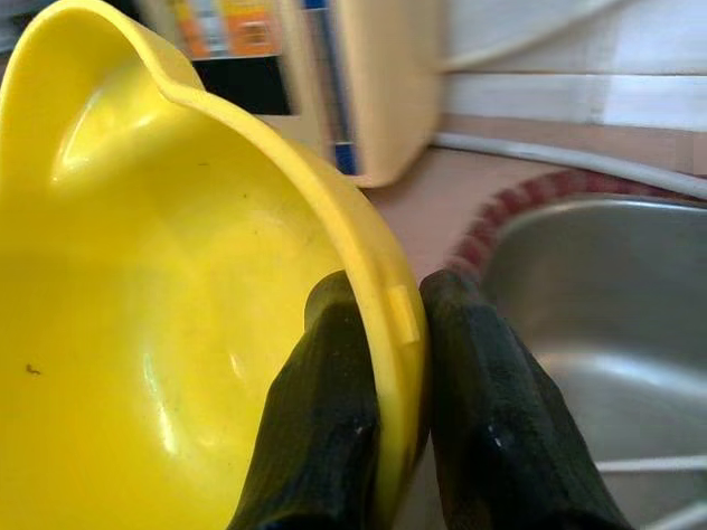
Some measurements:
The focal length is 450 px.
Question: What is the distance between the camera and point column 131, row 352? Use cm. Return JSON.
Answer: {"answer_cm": 15}

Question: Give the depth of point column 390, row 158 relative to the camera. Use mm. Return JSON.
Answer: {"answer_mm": 259}

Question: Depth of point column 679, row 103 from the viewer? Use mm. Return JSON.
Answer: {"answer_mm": 299}

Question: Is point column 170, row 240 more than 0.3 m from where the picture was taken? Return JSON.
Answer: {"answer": false}

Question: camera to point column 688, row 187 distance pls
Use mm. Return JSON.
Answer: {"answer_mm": 253}

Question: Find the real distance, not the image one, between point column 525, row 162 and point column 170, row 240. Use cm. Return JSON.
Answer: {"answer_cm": 24}

